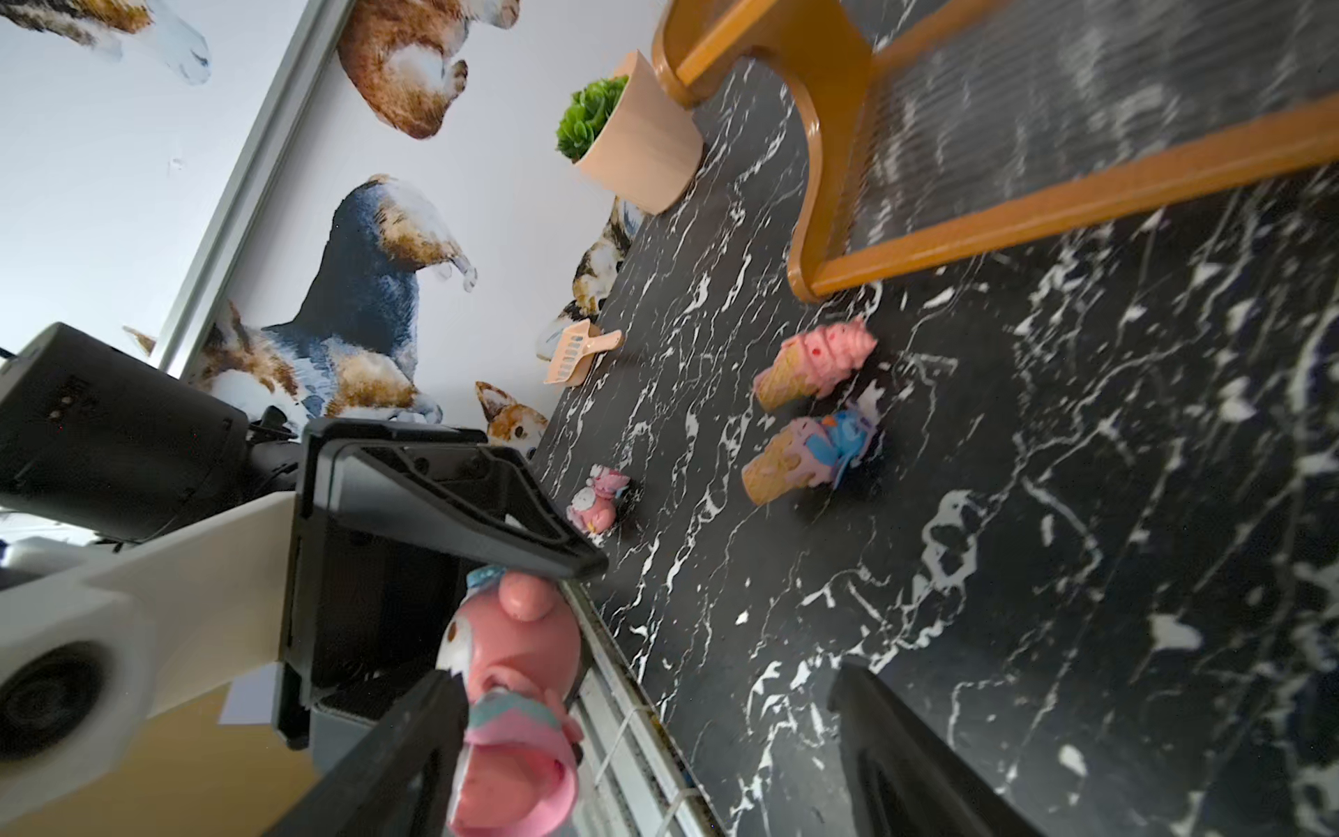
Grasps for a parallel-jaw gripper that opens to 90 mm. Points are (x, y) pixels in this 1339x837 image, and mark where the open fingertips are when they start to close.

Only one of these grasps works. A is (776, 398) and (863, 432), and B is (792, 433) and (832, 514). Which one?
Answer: B

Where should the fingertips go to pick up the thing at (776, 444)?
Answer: [[794, 413], [847, 534]]

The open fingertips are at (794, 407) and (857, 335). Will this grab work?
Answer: No

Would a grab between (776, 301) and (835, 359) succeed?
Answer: No

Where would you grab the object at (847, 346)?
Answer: [[854, 312], [864, 401]]

